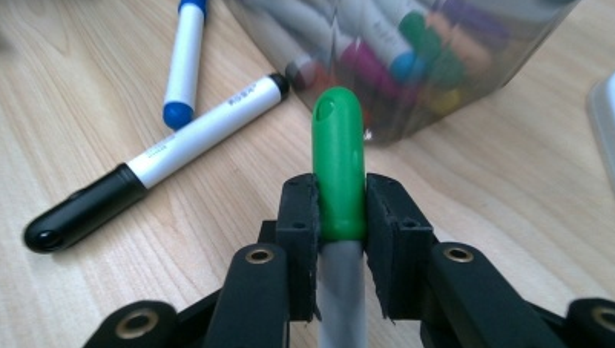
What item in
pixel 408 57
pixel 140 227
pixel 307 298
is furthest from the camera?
pixel 140 227

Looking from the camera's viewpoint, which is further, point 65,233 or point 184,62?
point 184,62

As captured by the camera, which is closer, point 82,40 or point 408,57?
point 408,57

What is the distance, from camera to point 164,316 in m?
0.056

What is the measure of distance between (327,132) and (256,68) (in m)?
0.112

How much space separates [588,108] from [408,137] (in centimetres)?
10.9

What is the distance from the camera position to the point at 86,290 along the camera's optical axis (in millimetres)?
133

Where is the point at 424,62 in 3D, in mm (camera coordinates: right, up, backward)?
(42, 40, -119)

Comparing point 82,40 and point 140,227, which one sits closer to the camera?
point 140,227

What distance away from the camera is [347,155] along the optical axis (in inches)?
3.93

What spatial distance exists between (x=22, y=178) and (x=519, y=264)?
23.0 centimetres

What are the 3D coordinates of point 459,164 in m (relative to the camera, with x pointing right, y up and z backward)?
(0.077, 0.005, -0.167)

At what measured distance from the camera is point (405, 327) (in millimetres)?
127

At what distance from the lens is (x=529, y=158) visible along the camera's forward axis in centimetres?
16.9

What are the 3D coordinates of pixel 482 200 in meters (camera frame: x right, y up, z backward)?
(0.083, -0.012, -0.156)

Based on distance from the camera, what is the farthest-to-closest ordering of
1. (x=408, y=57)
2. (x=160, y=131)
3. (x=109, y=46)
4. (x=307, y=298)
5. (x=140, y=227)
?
(x=109, y=46)
(x=160, y=131)
(x=140, y=227)
(x=408, y=57)
(x=307, y=298)

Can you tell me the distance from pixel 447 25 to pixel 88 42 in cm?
21.4

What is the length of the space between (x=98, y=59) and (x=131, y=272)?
139 mm

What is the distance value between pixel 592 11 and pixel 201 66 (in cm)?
27.4

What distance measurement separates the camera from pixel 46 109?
0.182 metres

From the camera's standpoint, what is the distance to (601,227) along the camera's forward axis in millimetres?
150

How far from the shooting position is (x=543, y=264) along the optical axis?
0.462 feet

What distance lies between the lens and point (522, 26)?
13.3 cm
